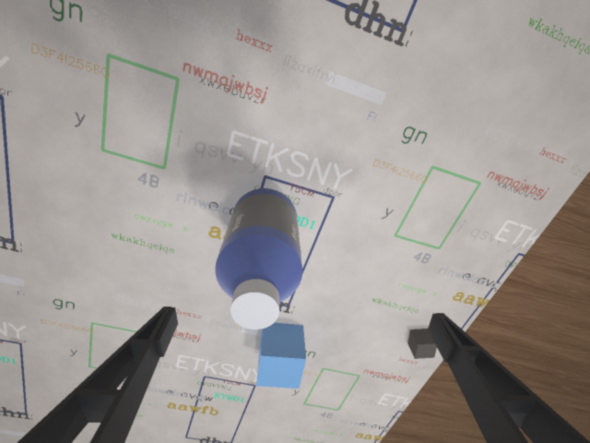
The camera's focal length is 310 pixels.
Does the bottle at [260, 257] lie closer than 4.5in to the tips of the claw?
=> Yes
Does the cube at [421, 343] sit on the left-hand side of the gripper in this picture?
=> No
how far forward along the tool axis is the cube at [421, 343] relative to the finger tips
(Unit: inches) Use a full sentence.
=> The approach-axis offset between the TCP and the cube at [421, 343] is 6.2in.
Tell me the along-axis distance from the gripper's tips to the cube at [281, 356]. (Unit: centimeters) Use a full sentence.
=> Moving straight along its axis, the tool tip reaches the level of the cube at [281, 356] after 12.8cm.
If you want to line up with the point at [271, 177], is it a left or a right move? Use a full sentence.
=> From the hand's current position, the point at [271, 177] is to the left.
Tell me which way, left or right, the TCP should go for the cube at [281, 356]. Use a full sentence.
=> For alignment with the cube at [281, 356], the direction of travel is left.
